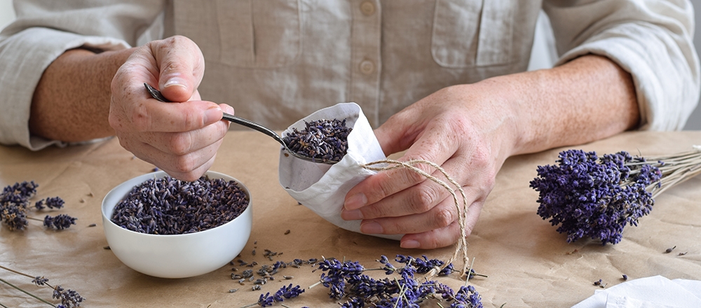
Question: I'd like to know the width of the white ceramic bowl at pixel column 175, row 246. I need it in centimeters. Number only.
Answer: 11.2

Question: Is the bowl of dried lavender buds at pixel column 177, row 222 the larger one, or is the metal spoon?
Answer: metal spoon

Question: what is distance of the white ceramic bowl at pixel column 175, row 246 to the camera
I need it in centimeters. Number only.
Answer: 55.1

